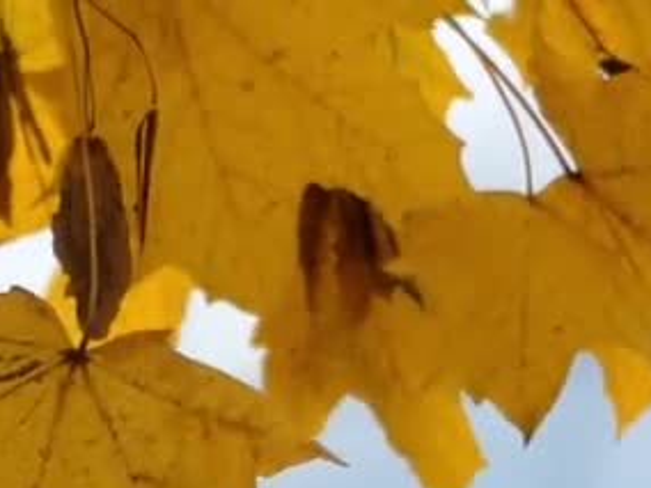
1. Where along the depth axis is the leaf stem at (519, 99), counting from the camera?
It's roughly 28.4 inches from the lens.
